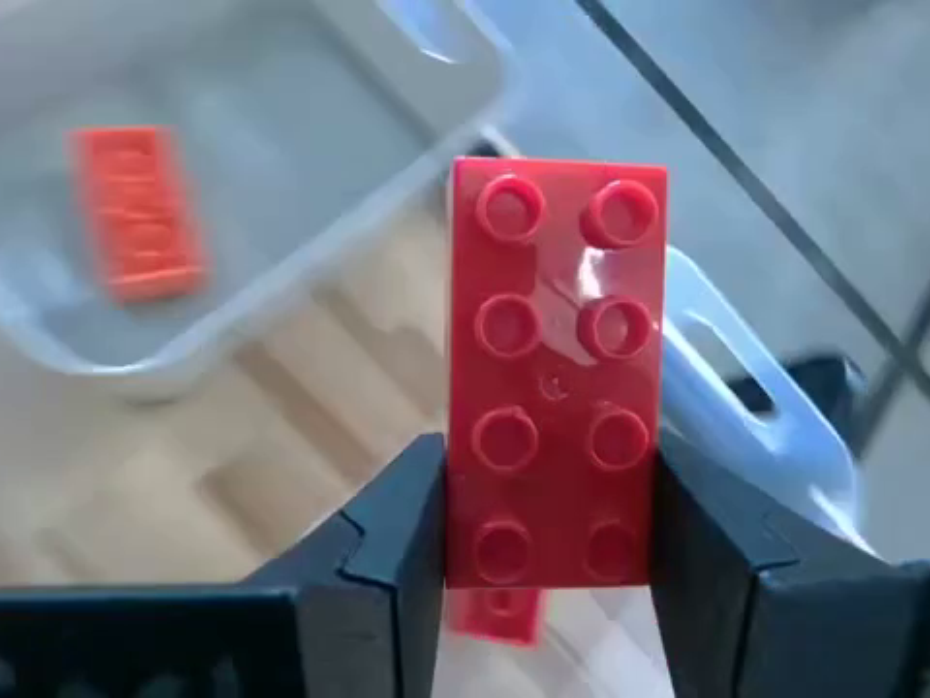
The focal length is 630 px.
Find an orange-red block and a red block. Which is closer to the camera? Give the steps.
Orange-red block: at (140, 210), depth ≈ 23.8 cm
Red block: at (555, 369), depth ≈ 9.0 cm
Comparison: 9.0 < 23.8
Closer to the camera: red block
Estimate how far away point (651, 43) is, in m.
1.292
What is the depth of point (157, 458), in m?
0.235
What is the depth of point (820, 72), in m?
1.454
